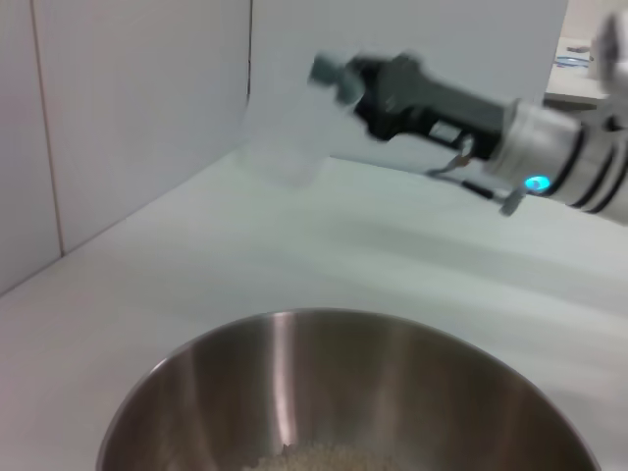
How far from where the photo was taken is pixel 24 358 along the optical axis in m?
0.435

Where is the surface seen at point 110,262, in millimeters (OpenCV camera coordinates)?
(-183, 23, 560)

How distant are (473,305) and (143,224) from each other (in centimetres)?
34.4

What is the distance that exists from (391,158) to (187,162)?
0.282 m

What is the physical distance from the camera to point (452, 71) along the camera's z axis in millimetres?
762

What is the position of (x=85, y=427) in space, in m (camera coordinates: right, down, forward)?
(-0.140, 0.120, 0.382)

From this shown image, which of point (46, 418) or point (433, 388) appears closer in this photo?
point (433, 388)

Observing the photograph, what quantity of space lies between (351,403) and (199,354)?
100 mm

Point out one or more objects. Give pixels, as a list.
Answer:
- clear grain cup [285,147]

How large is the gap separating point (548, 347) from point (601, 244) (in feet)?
0.770

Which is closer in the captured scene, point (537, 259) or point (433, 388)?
point (433, 388)

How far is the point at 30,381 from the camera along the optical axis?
41.6cm

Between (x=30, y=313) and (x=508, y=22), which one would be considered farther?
(x=508, y=22)

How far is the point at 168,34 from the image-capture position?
631 mm

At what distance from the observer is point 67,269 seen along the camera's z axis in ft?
1.784

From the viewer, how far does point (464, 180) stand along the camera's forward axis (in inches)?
30.99

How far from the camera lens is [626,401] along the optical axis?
0.442 meters

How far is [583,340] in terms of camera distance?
505 millimetres
